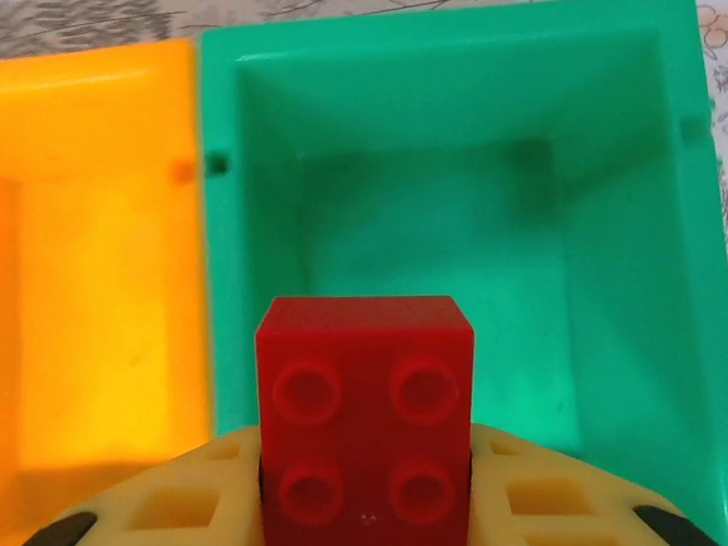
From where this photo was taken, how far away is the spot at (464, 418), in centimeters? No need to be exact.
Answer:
It's roughly 7 centimeters from the lens.
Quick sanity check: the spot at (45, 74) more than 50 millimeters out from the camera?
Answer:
yep
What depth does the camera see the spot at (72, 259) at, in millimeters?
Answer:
Roughly 201 millimeters from the viewpoint.
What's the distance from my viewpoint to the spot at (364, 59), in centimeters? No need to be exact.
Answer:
About 13 centimeters from the camera.
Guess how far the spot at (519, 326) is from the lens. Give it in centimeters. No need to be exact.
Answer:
I'd say 19 centimeters.
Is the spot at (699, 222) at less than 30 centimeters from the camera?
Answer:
yep
